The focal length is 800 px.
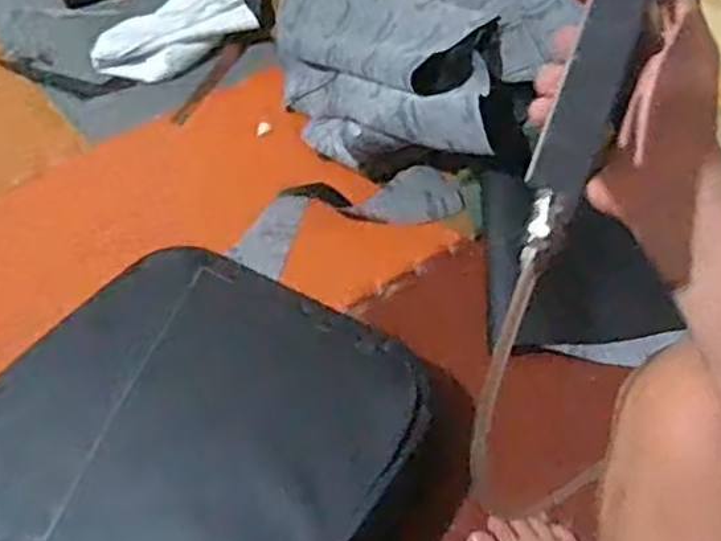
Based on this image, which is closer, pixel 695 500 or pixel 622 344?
pixel 695 500

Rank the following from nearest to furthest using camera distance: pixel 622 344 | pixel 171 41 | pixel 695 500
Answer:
pixel 695 500
pixel 622 344
pixel 171 41

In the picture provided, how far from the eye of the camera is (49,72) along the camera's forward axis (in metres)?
1.357

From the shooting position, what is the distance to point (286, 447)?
83.5 cm

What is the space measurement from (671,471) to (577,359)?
1.709 feet

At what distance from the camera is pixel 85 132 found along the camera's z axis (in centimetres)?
130.4

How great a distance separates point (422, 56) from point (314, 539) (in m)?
0.606

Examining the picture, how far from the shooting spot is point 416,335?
104.5 centimetres

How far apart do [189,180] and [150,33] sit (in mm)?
294

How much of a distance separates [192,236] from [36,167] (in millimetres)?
277

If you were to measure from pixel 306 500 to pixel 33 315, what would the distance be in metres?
0.523

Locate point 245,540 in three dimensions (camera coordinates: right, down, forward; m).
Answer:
(-0.093, 0.241, 0.789)

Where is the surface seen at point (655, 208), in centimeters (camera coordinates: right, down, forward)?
(15.5, -3.2, 39.6)

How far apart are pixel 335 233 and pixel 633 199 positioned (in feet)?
2.417

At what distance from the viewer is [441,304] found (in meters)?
1.053

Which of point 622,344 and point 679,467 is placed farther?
point 622,344

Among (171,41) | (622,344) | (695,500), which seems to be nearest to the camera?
(695,500)

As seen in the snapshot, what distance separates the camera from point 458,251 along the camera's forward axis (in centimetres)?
106.6

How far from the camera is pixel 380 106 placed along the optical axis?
1.031 m

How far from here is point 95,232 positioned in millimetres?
1210

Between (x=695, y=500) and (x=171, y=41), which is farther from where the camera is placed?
(x=171, y=41)

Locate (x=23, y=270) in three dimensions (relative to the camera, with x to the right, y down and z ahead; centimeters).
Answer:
(-42.1, -0.6, 118.5)

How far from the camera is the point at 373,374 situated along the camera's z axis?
0.869 m
